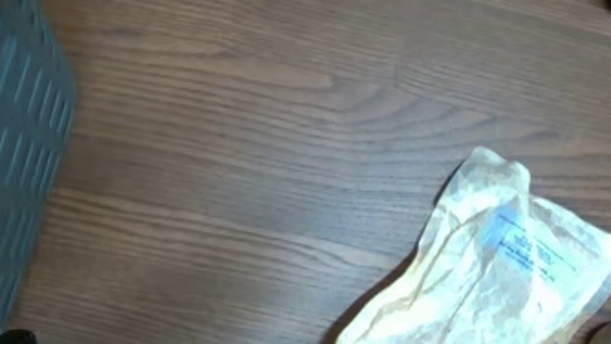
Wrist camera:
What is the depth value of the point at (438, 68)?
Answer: 46.3 cm
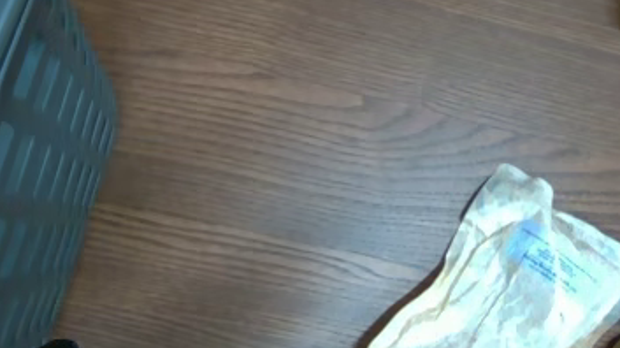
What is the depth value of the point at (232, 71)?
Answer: 45.2 cm
